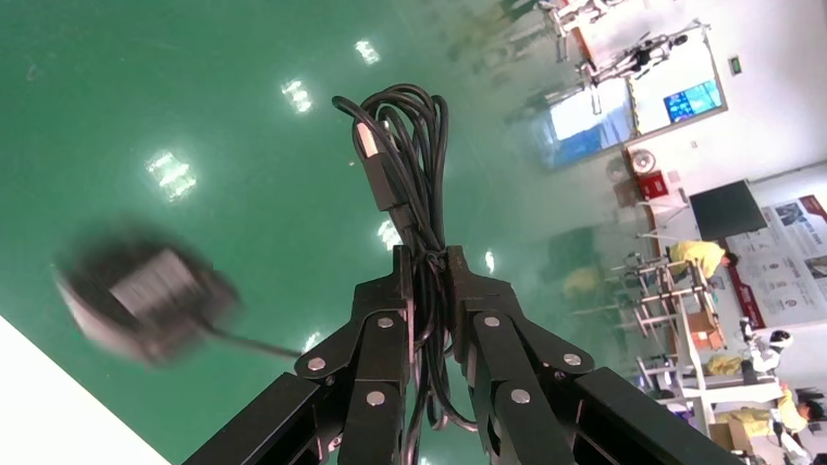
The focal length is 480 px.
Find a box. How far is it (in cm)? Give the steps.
Location: (705, 329)
Endpoints: (701, 312), (711, 348)
Apparent span = √((711 − 701)² + (348 − 312)²) = 37 px
Physical span ≈ 28.0 cm
Depth = focal length × physical span / apparent span = 480 × 28.0 / 37 = 363.2 cm
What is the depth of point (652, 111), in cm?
427.7
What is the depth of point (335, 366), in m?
0.100
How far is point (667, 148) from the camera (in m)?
4.580
